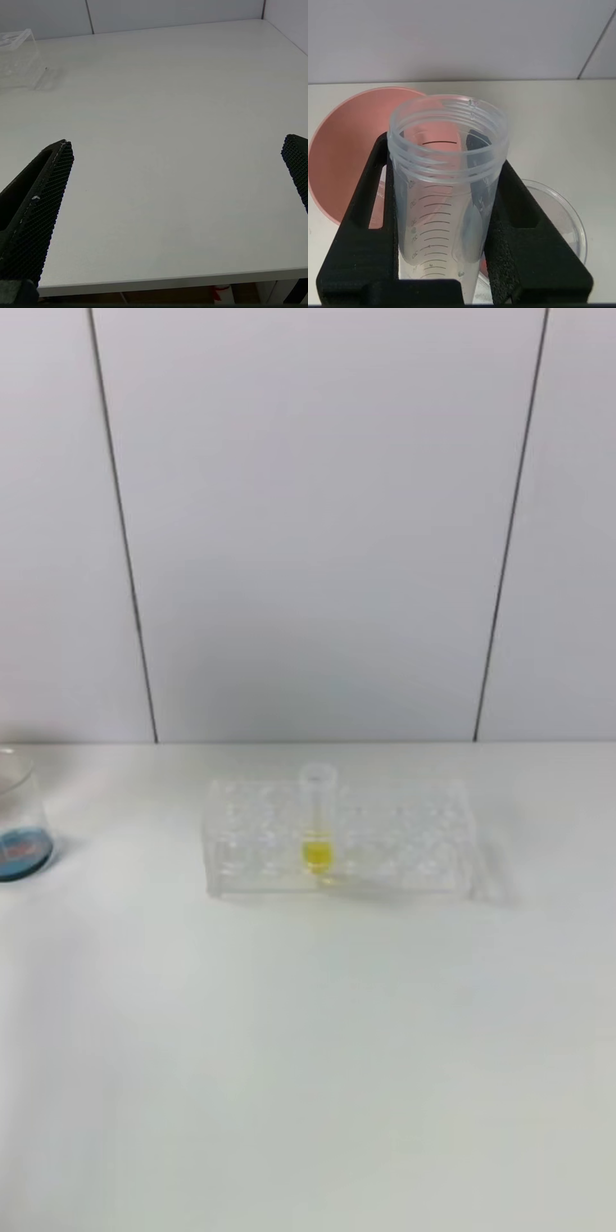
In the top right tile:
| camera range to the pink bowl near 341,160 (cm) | 30.3 |
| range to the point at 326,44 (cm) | 31.5 |
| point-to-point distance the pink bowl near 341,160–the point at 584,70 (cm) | 30.4 |
